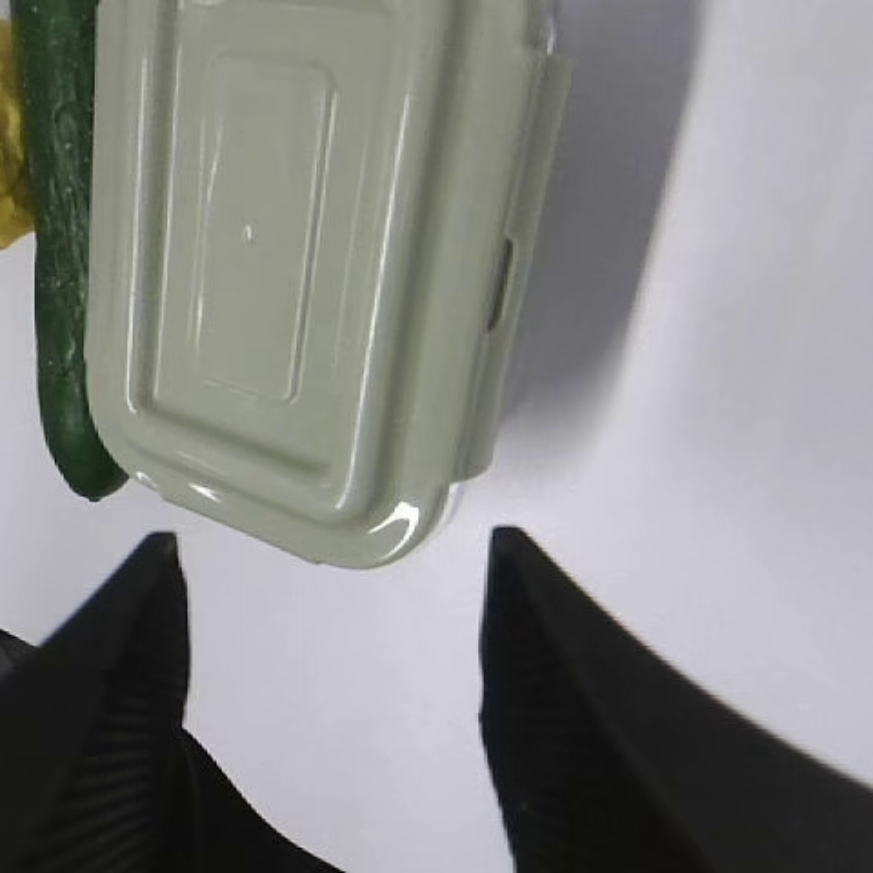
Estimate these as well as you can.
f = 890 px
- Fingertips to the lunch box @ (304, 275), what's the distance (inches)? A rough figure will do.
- About 3 in.
